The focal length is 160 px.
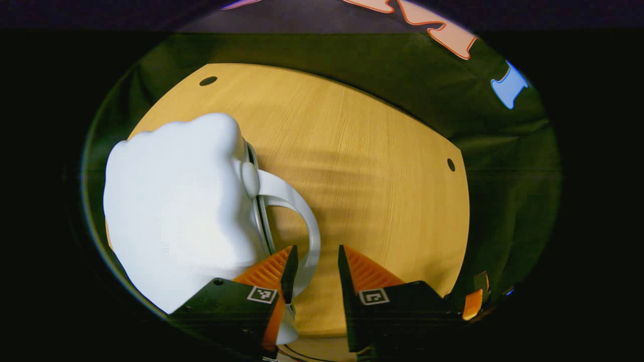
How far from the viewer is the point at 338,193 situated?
0.297 metres

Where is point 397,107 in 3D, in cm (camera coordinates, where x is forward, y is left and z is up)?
(44.5, -25.5, 29.2)

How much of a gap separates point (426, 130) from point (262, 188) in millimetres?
590

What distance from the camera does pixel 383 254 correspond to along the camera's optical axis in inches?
11.08

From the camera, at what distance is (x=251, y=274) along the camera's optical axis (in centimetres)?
8.8

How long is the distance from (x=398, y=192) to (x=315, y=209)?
20.4 cm

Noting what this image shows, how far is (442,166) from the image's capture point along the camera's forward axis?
0.445m

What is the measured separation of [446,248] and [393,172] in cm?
33.1

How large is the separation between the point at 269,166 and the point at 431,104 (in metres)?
0.519

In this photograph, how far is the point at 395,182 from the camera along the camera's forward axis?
0.352 metres

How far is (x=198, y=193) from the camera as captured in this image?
102 mm

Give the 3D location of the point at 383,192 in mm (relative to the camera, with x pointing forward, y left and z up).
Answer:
(333, -136, -21)

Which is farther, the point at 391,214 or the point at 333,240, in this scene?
the point at 391,214

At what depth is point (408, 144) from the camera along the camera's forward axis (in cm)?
41.2

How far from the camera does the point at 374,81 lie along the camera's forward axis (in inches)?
14.24

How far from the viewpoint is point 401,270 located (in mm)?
281

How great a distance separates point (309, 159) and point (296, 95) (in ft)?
0.686

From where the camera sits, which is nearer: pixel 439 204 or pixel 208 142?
pixel 208 142

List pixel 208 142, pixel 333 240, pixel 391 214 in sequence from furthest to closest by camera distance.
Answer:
pixel 391 214 > pixel 333 240 > pixel 208 142

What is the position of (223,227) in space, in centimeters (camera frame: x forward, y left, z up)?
(10.5, 7.7, -3.9)

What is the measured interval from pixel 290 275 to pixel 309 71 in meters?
0.541

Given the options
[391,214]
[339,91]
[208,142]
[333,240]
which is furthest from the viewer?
[339,91]
